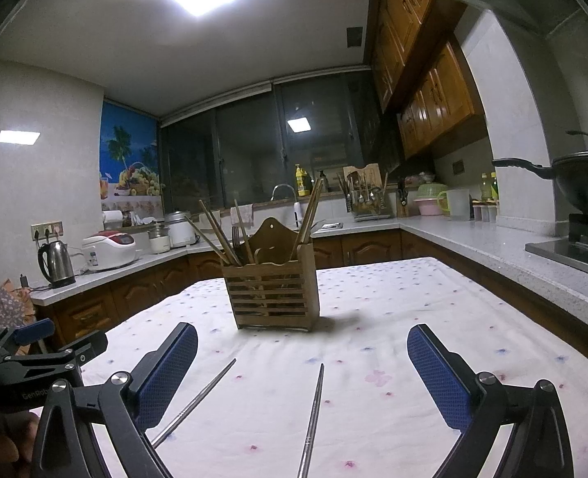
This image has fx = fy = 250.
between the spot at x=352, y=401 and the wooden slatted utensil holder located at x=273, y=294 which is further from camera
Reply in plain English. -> It's the wooden slatted utensil holder located at x=273, y=294.
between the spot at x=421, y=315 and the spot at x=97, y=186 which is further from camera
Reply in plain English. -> It's the spot at x=97, y=186.
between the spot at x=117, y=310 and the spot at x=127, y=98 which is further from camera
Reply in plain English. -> It's the spot at x=127, y=98.
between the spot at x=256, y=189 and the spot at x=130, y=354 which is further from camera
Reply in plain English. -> It's the spot at x=256, y=189.
